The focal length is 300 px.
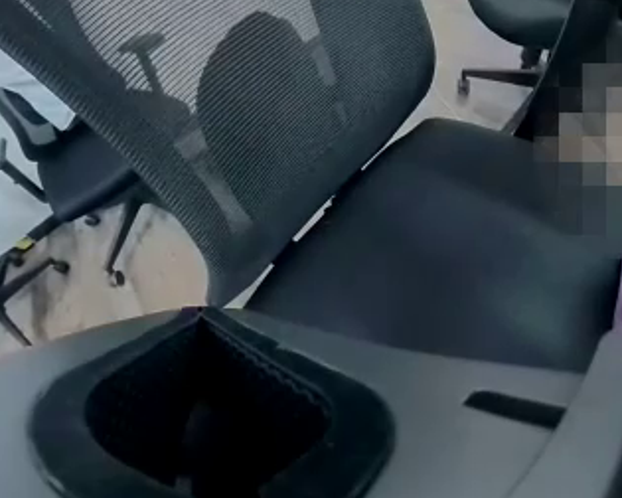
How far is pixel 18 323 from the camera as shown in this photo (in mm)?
905

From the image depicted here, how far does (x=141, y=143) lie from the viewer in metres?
0.185

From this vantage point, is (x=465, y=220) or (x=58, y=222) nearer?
(x=465, y=220)

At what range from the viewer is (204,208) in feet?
0.809

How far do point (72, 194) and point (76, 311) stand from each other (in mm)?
569

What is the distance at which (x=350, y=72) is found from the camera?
311 mm

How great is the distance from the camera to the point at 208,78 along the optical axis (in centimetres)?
20.4

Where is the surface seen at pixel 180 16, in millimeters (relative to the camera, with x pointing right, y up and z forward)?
(-88, 174, 166)

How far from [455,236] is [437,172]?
111 millimetres

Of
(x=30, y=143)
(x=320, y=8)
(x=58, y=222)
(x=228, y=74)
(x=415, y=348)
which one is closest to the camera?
(x=228, y=74)

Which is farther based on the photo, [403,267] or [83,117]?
[403,267]

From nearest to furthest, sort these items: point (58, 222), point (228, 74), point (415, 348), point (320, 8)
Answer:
point (228, 74) → point (320, 8) → point (415, 348) → point (58, 222)

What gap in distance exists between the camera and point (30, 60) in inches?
4.22

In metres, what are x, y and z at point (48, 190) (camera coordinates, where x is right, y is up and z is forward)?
(-0.727, 0.127, 0.620)

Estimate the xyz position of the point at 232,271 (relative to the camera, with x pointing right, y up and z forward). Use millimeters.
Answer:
(-78, -25, 306)

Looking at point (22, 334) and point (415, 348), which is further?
point (22, 334)

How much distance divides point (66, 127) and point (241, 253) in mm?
982

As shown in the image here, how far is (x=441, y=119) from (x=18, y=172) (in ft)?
3.523

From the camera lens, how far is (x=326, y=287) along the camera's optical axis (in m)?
0.406

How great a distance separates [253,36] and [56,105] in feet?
3.170

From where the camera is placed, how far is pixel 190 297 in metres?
0.921

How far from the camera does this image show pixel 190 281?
3.101 ft

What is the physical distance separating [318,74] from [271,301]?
0.280 metres
